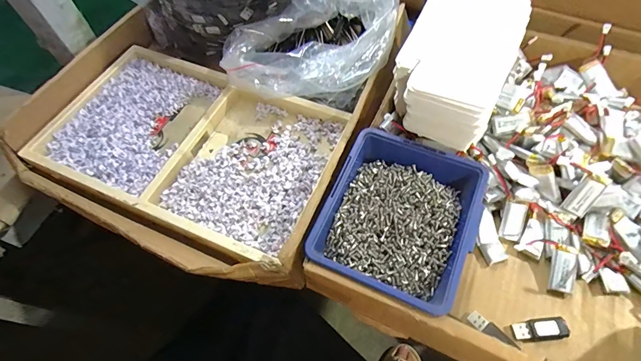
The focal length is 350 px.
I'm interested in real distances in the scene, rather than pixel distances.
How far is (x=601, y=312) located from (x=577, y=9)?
350 millimetres

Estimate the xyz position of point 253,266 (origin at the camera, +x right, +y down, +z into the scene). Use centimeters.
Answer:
(-5.8, 7.5, 30.4)

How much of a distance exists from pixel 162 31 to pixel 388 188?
15.37 inches

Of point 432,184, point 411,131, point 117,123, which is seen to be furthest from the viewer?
point 117,123

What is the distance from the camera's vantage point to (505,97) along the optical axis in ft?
1.190

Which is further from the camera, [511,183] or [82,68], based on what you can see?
[82,68]

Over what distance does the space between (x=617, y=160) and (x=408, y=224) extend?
0.682 feet

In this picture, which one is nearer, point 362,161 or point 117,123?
point 362,161

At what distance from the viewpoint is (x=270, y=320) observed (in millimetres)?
487

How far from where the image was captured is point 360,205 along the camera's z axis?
1.048ft

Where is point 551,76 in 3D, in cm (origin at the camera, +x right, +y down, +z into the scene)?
(27.3, -12.3, 41.2)

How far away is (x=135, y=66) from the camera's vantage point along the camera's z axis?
0.463 meters

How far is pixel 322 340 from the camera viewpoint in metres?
0.485

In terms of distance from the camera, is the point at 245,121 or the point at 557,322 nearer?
the point at 557,322

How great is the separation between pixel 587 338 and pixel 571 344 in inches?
0.59

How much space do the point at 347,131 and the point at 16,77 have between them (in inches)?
22.77

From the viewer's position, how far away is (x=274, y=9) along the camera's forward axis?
0.442 meters

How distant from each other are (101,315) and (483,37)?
3.762ft

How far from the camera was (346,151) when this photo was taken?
0.336 m

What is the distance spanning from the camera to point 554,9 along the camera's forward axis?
426 mm

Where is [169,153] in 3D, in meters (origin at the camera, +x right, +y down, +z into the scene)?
(-0.172, -0.031, 0.398)

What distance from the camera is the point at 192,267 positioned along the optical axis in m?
0.310

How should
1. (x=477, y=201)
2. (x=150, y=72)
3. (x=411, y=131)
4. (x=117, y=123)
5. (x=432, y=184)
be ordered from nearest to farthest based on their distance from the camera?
(x=477, y=201) → (x=432, y=184) → (x=411, y=131) → (x=117, y=123) → (x=150, y=72)
